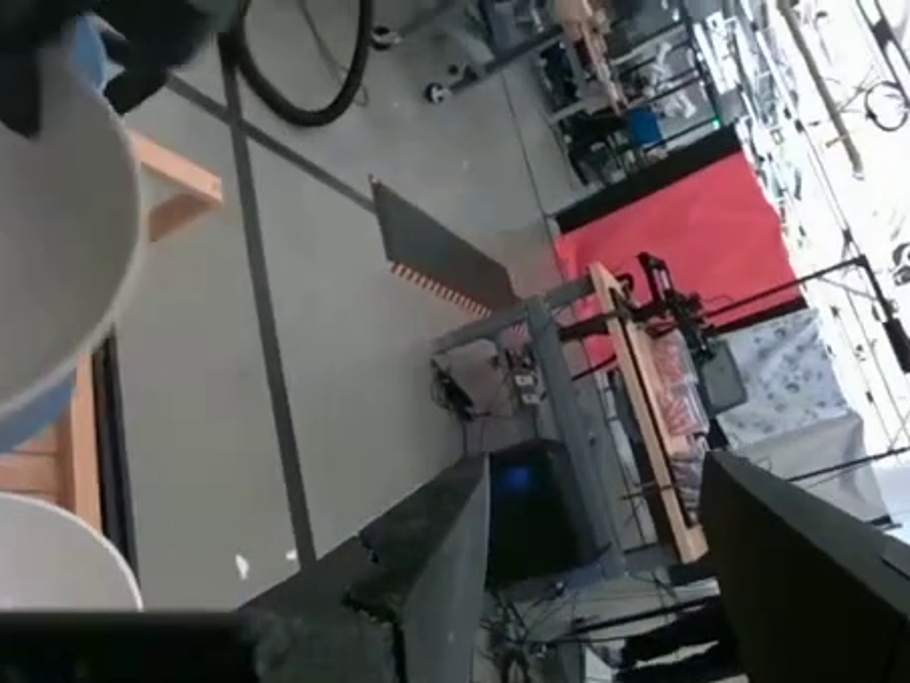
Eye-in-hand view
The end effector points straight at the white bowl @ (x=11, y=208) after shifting 23.0 cm left and 2.3 cm up.
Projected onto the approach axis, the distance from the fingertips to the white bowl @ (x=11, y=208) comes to 18.1 cm.
